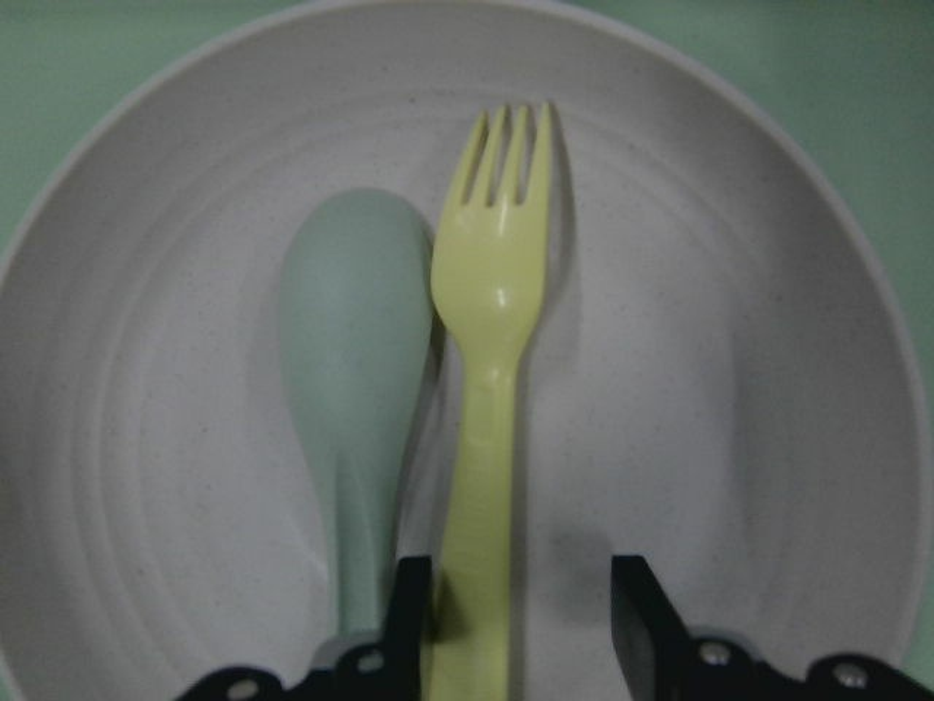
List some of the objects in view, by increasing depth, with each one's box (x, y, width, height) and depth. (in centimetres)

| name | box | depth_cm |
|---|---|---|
| green plastic spoon | [279, 190, 153, 445] | 14.6 |
| yellow plastic fork | [428, 104, 124, 597] | 14.9 |
| white plate | [0, 3, 931, 698] | 15.4 |

